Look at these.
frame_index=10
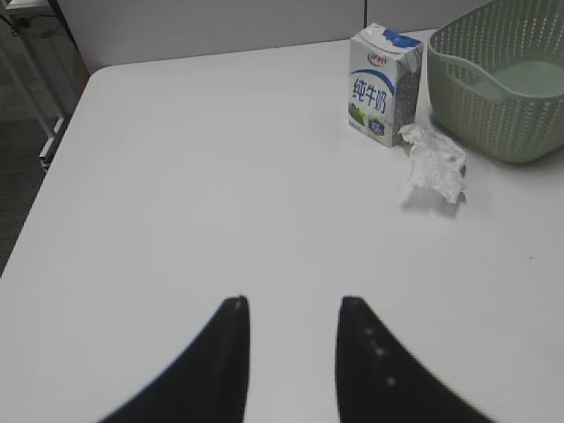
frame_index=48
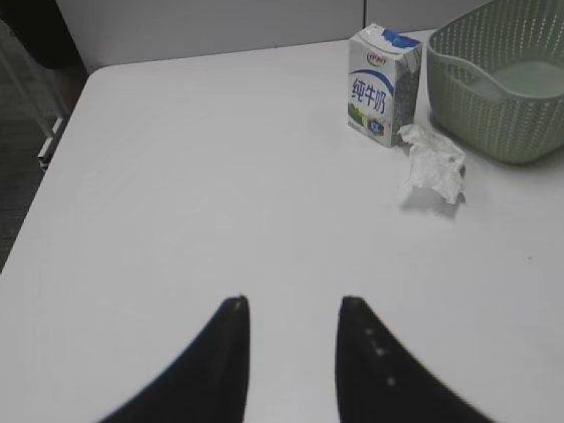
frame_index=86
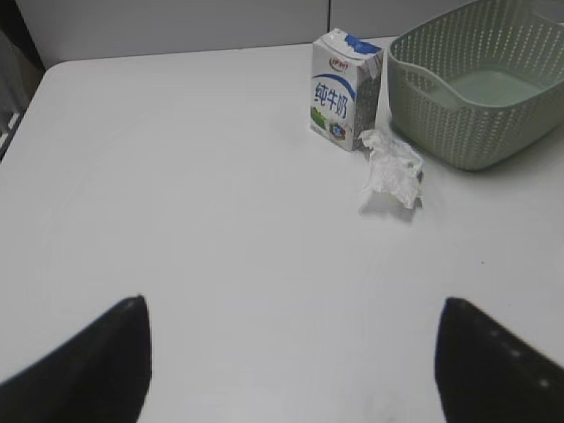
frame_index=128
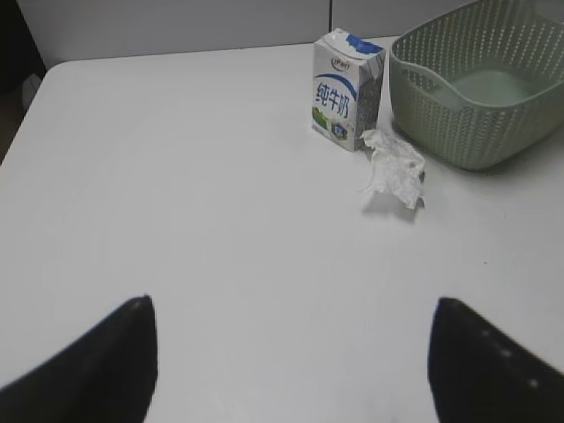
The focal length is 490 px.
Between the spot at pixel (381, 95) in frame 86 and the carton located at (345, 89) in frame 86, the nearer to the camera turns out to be the carton located at (345, 89) in frame 86.
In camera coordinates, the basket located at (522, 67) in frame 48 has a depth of 597 mm.
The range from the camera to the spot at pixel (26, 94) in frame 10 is 1524 mm.
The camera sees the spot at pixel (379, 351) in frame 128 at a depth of 381 mm.
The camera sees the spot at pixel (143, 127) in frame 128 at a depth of 576 mm.
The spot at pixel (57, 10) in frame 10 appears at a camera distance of 651 mm.
